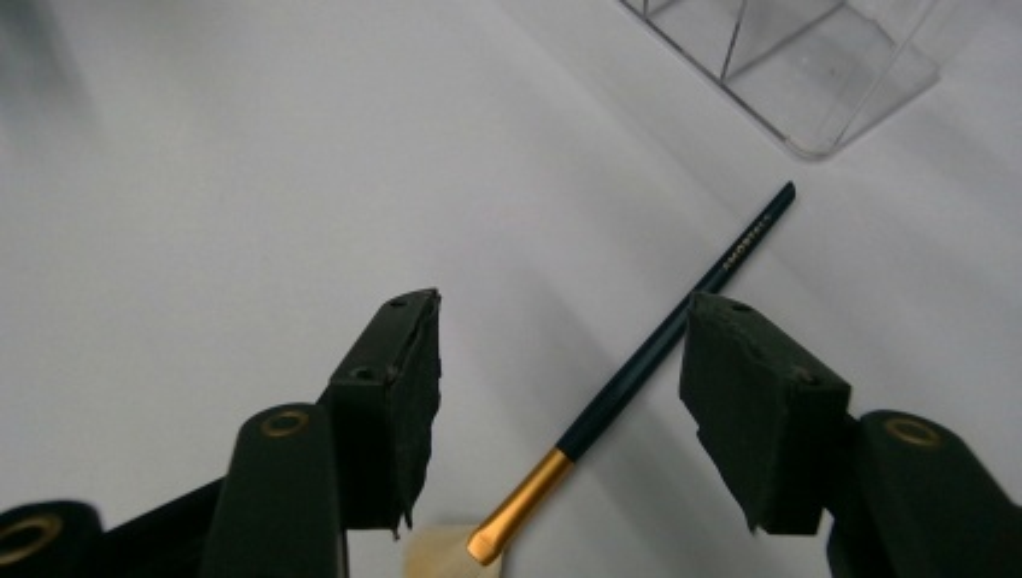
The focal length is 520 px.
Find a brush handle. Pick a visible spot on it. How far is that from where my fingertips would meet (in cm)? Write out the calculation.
Where the fingertips would meet: at (551, 329), depth ~ 11.2 cm
Brush handle: at (601, 413), depth ~ 14.6 cm
Ahead = object depth - fingertip depth = 14.6 - 11.2 = 3.4 cm
Right of the fingertips ~ 1.7 cm
Down from the fingertips ~ 2.6 cm
Straight-line distance = sqrt(ahead**2 + right**2 + down**2) = sqrt(3.4**2 + 1.7**2 + 2.6**2) = 4.6 cm
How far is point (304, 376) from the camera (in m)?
0.168
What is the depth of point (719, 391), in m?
0.088
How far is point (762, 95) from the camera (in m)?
0.174
